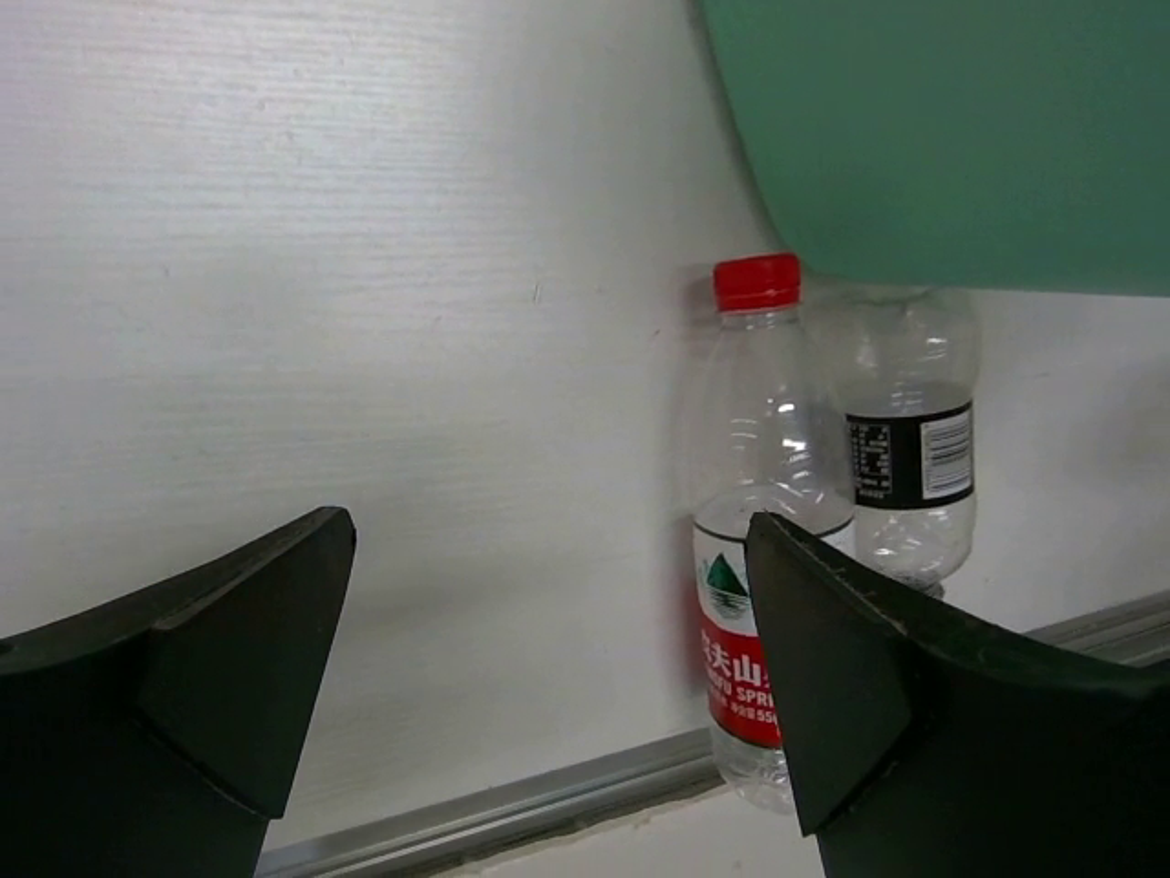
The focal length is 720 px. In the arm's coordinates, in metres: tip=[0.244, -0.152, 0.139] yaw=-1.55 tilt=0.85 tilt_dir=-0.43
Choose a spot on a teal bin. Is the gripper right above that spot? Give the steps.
Teal bin: at (936, 141)
Spot straight below the gripper: (410, 451)
Gap right in the image ≈ 0.126 m
Gap up in the image ≈ 0.093 m
Image right, in the arm's axes = (cos(yaw), sin(yaw)) = (cos(-1.55), sin(-1.55)) = (0.021, -1.000)
Image up, in the arm's axes = (-sin(yaw), cos(yaw)) = (1.000, 0.021)
Move = gap right × image right + gap up × image up = 0.126 × (0.021, -1.000) + 0.093 × (1.000, 0.021) = (0.096, -0.124) m
Target = tip + move = (0.244, -0.152) + (0.096, -0.124) = (0.340, -0.276) m
Length of the move = √(0.096² + (-0.124)²) = 0.157 m
Lined up (within 0.02 m)? 0.157 ≥ 0.02, so no
